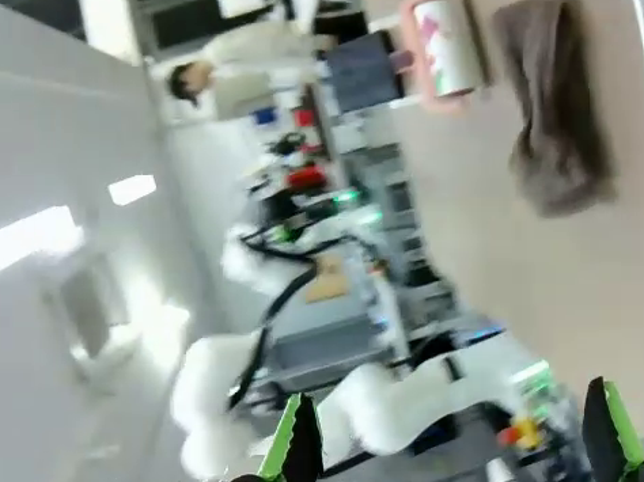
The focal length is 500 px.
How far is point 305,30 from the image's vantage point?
1.949m

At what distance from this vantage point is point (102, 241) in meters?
3.281

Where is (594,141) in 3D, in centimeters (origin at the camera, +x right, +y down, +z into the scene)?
(20.9, -7.8, 33.8)

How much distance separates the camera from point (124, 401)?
2.862 m

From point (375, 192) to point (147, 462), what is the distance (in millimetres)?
2199

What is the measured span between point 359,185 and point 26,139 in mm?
1987

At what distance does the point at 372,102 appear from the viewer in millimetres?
547

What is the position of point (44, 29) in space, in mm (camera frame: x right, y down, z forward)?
(-2024, -1531, 2974)

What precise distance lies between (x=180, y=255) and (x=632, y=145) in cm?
481.6

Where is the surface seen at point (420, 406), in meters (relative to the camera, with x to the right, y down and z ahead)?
(0.164, 0.280, 0.792)

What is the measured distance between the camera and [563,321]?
0.474 metres

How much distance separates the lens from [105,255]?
3267 millimetres

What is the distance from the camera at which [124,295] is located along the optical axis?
3386mm

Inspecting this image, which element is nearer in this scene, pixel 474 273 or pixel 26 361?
pixel 474 273

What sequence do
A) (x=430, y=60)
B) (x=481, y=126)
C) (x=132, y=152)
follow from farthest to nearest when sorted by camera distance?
(x=132, y=152) → (x=481, y=126) → (x=430, y=60)

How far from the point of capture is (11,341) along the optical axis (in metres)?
1.984

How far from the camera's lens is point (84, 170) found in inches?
128.51

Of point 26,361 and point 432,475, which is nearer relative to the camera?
point 26,361

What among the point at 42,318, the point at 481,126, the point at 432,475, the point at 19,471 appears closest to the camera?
the point at 481,126

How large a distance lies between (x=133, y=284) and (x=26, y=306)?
1.431 m

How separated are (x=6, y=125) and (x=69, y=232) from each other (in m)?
0.799

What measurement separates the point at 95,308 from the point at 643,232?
10.219 feet
